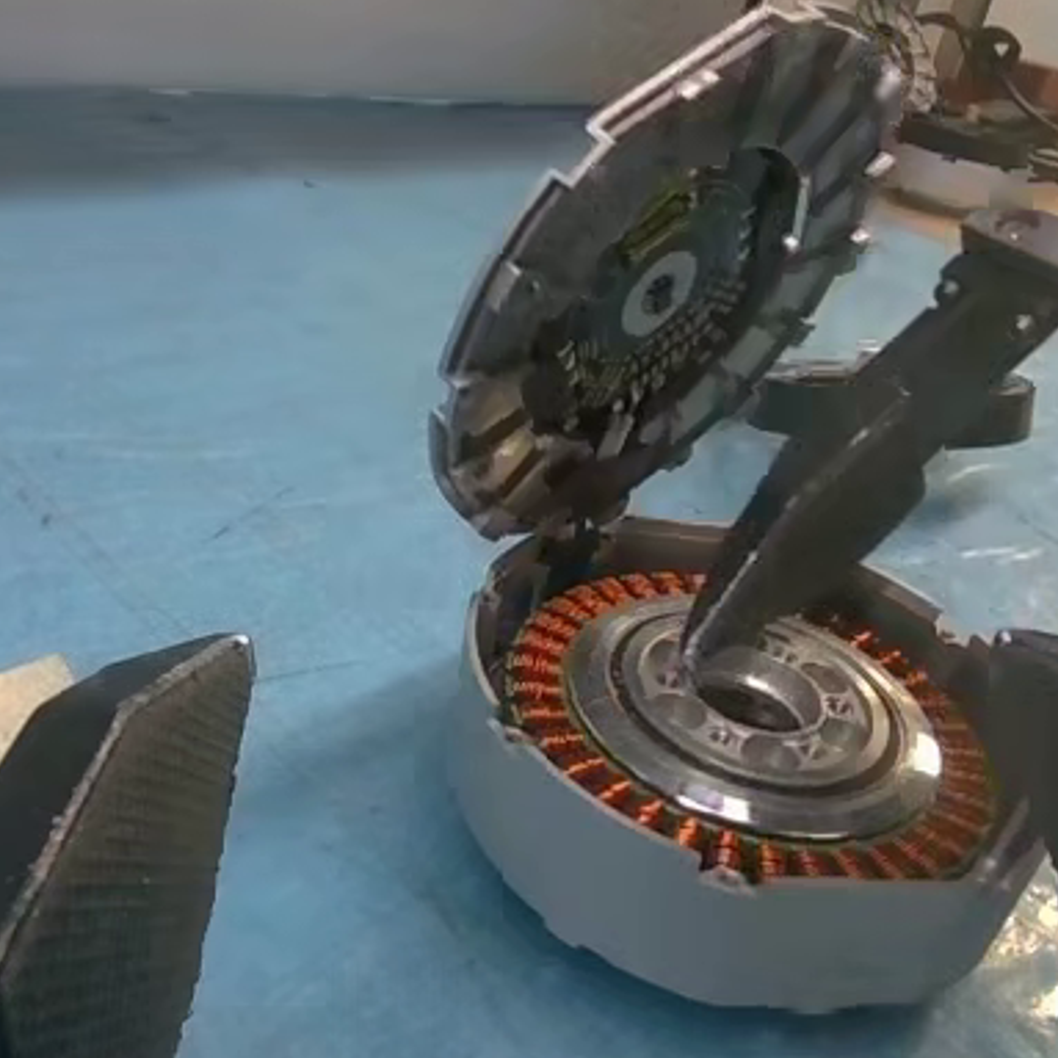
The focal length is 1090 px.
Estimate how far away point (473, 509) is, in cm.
16.3
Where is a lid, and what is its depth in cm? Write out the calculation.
Pixel: (658, 272)
Endpoints: (449, 499), (869, 41)
Size in the image = sqrt((869 - 449)^2 + (499 - 41)^2) = 621 px
True size: about 8.5 cm
Depth = focal length * true size / size in the image = 1090 * 8.5 / 621 = 14.9 cm
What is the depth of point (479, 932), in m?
0.155
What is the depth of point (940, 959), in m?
0.141
